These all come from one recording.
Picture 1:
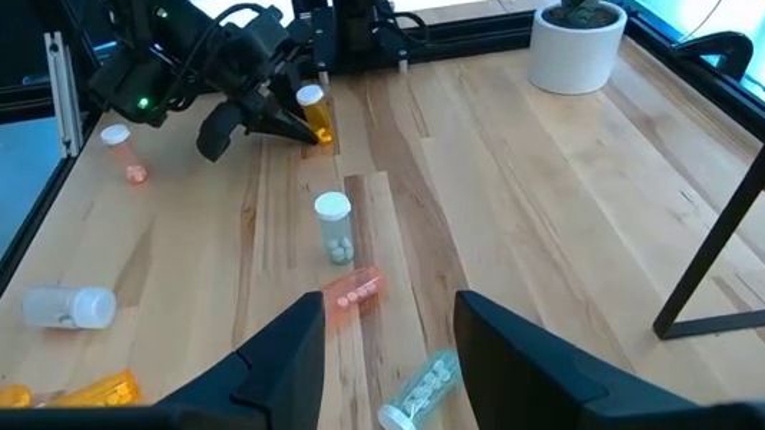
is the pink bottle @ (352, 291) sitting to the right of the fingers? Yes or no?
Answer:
No.
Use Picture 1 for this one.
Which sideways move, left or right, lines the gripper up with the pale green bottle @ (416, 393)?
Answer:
right
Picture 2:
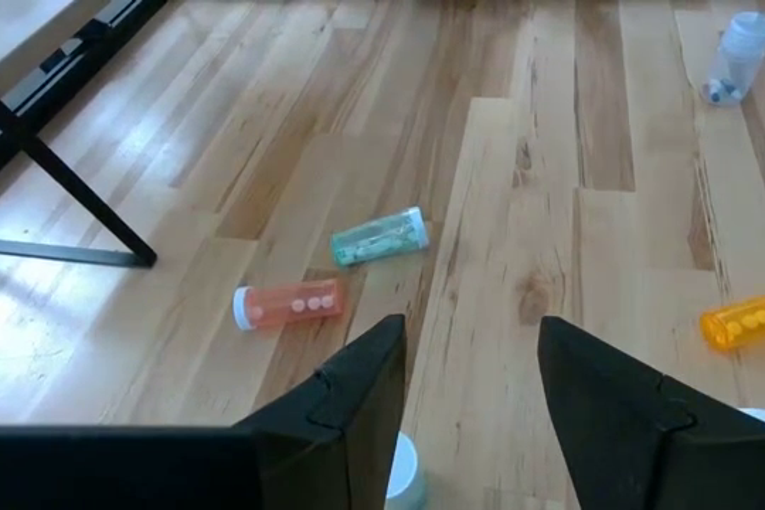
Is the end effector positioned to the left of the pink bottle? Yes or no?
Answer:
No.
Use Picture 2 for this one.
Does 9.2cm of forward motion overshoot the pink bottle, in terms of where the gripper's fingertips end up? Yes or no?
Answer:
No.
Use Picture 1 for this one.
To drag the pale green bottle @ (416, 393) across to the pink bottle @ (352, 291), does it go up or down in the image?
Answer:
up
